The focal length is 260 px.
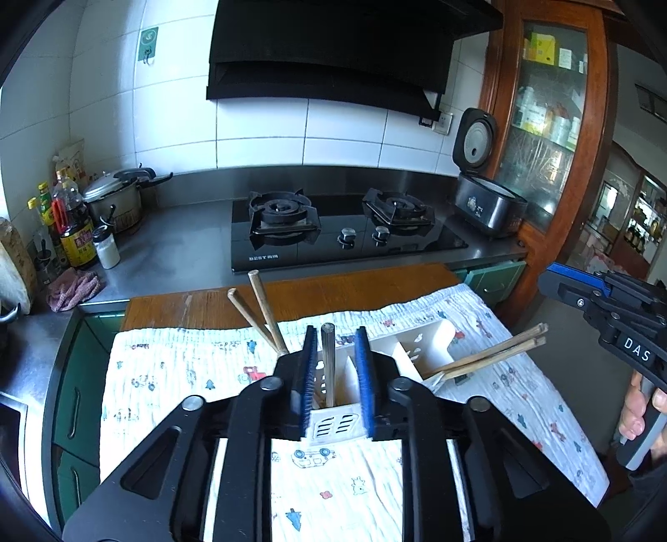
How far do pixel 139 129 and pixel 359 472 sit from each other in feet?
3.62

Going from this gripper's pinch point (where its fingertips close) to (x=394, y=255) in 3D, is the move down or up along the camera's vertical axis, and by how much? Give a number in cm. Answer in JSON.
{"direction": "up", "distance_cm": 7.3}

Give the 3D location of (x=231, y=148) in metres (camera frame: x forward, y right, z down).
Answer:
(0.795, -0.379, -0.435)

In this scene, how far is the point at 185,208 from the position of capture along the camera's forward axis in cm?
78.9

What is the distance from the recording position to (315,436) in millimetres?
243

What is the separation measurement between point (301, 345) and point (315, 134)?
78.5cm

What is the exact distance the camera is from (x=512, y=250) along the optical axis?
861mm

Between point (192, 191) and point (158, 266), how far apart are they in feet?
1.30

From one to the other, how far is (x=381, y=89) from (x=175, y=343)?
0.99 m

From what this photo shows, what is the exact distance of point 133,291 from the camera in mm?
450

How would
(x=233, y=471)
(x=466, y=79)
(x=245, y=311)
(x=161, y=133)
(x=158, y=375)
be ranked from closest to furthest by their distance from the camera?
1. (x=233, y=471)
2. (x=245, y=311)
3. (x=158, y=375)
4. (x=161, y=133)
5. (x=466, y=79)

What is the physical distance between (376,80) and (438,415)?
100.8 centimetres

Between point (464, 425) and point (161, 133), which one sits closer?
point (464, 425)

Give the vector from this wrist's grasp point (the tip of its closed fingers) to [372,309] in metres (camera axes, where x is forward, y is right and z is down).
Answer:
(0.367, 0.071, 0.044)

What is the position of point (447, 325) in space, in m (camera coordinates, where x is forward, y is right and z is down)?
(0.284, 0.133, 0.067)

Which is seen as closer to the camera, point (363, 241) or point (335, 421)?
point (335, 421)

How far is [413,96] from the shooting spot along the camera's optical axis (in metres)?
0.82

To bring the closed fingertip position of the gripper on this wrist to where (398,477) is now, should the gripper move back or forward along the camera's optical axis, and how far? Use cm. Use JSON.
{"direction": "forward", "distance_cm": 10.8}

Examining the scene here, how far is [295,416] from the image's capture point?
71mm

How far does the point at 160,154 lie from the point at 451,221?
45.43 inches

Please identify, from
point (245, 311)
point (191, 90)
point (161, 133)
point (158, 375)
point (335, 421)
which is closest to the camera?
point (245, 311)

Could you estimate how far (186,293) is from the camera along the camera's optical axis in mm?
465

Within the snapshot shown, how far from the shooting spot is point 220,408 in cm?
7.2

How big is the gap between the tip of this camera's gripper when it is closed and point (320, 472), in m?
0.24

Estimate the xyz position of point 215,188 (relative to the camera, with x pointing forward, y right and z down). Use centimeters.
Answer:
(83.4, -44.4, -29.7)

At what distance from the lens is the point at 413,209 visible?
861 mm
